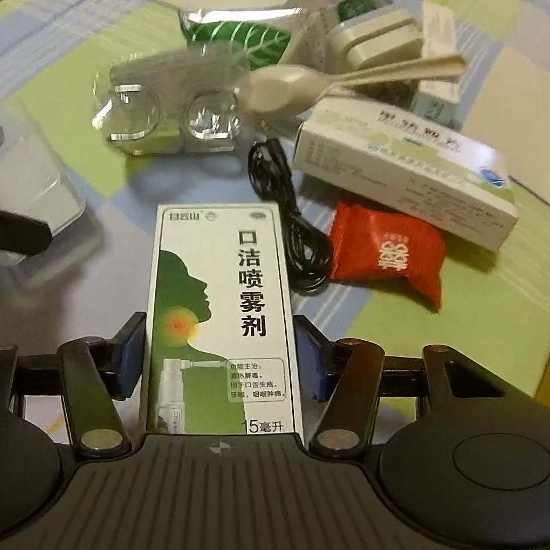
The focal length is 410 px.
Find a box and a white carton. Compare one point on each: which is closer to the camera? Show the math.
Box: at (377, 151), depth ≈ 18.0 cm
White carton: at (221, 368), depth ≈ 12.4 cm
Comparison: 12.4 < 18.0
Closer: white carton
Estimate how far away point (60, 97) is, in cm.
27.2
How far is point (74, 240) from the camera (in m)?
0.211
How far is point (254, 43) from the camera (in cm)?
23.4
